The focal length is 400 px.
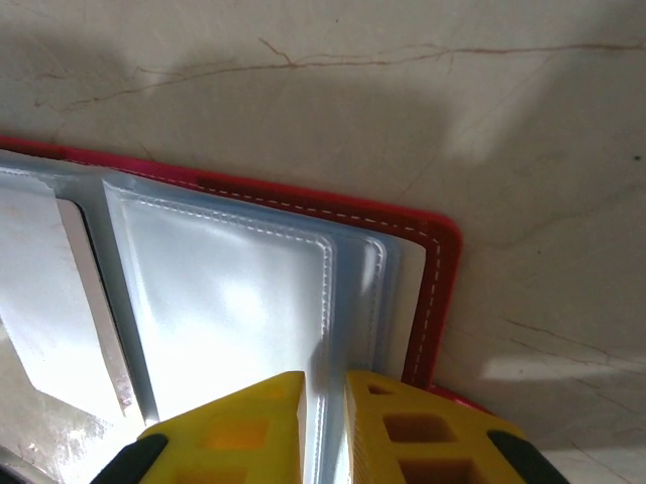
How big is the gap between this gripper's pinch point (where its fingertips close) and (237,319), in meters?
0.027

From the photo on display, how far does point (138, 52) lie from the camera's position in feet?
0.277

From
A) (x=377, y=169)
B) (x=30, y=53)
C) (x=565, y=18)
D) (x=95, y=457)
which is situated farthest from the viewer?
(x=95, y=457)

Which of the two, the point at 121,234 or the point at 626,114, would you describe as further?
the point at 121,234

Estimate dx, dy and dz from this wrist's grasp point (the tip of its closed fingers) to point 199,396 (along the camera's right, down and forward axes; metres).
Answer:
(-0.036, 0.010, 0.022)

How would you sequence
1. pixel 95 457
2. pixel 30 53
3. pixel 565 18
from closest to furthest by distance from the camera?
pixel 565 18, pixel 30 53, pixel 95 457

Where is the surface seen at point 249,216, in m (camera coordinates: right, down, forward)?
(-0.014, -0.005, 0.080)

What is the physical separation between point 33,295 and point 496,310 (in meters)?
0.132

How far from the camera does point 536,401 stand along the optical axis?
8.2cm

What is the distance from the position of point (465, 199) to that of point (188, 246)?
0.059m

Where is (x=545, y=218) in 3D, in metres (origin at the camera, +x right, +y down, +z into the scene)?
(0.038, -0.004, 0.066)

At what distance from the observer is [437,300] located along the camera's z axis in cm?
8.0

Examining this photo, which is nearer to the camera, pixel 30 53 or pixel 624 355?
pixel 624 355

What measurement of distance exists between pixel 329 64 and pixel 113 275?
0.079m

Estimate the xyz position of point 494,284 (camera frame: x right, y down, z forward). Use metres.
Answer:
(0.033, 0.008, 0.075)

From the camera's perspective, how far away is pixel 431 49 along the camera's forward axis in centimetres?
6.3

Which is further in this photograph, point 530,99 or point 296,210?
point 296,210

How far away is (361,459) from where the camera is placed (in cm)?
6.4

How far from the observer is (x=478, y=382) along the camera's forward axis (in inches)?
3.39

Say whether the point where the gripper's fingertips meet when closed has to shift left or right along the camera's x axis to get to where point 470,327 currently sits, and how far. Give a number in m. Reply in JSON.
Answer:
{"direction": "right", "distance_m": 0.030}

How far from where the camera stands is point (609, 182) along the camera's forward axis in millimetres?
61

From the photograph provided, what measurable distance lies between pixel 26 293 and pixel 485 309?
0.134 meters

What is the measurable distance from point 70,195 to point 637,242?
0.389 feet

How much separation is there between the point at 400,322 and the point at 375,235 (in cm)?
2.0

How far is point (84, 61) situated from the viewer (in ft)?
0.300

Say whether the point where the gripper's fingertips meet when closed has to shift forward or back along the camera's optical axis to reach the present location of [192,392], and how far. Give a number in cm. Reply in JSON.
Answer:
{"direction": "forward", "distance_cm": 2.3}

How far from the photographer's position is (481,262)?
7.4cm
